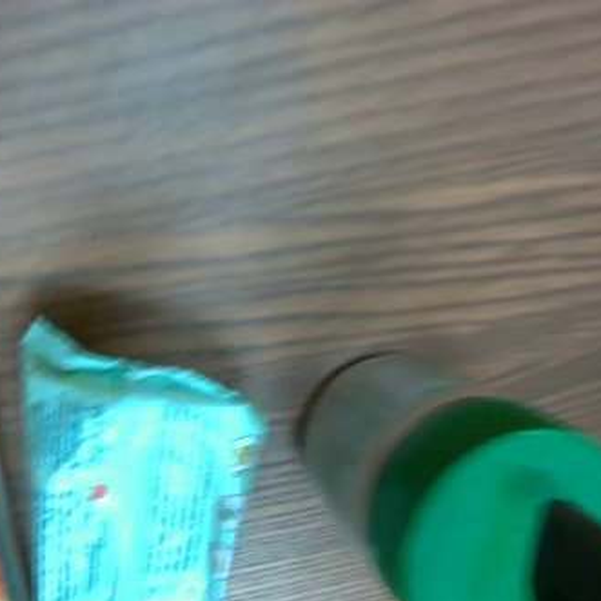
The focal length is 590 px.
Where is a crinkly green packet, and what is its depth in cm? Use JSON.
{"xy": [144, 434], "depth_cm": 17.7}
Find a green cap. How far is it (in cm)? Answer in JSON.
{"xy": [474, 474], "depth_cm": 13.8}
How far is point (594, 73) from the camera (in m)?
0.216
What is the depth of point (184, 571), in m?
0.196
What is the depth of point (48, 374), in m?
0.174
